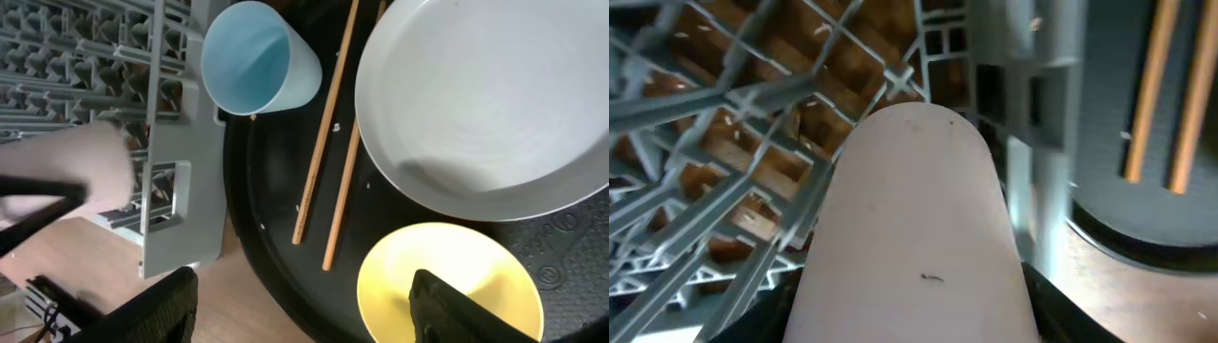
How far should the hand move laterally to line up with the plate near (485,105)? Close to 5.4 in right.
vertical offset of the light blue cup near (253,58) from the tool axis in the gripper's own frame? Just 2.0 in up.
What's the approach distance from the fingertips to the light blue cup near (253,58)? 7.6 in or so.
